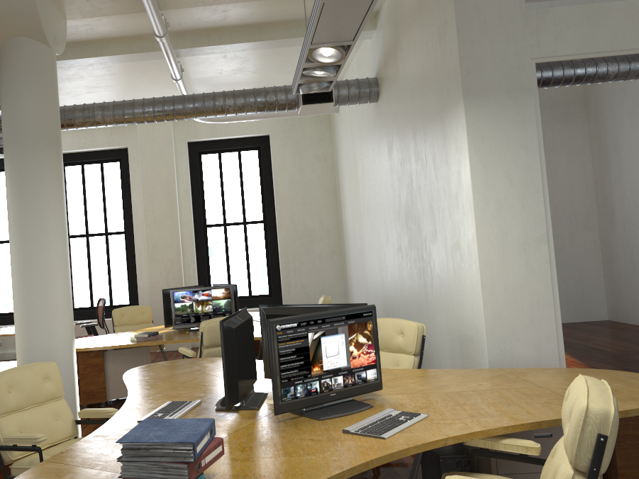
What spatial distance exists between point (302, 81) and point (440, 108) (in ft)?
5.47

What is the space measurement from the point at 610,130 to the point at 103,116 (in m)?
8.85

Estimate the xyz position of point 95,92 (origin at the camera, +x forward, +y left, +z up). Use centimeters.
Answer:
(955, 353, 235)

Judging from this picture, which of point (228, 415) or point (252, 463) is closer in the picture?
point (252, 463)

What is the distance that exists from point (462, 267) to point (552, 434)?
2.10m

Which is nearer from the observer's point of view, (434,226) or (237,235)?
(434,226)

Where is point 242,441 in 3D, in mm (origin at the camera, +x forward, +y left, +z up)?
(3049, 372, -982)

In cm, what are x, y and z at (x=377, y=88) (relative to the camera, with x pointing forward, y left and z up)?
(805, -70, 188)

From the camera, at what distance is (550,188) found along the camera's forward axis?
41.3 feet

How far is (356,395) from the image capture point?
3.72 m

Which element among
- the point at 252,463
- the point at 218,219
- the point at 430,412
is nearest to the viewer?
the point at 252,463

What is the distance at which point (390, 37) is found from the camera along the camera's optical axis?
7.32 meters

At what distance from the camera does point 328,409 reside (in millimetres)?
3550

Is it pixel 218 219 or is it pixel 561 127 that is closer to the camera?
pixel 561 127

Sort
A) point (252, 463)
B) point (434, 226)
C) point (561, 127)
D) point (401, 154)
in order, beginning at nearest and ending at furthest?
point (252, 463) < point (434, 226) < point (401, 154) < point (561, 127)

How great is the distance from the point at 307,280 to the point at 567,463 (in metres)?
9.44

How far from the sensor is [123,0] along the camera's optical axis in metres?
5.69

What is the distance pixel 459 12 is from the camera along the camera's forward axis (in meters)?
5.28

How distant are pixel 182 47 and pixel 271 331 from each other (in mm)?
5393

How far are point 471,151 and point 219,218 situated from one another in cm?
1471

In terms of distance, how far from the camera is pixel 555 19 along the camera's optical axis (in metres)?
5.37

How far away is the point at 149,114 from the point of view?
7.73 meters

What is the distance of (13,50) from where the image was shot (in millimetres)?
5118
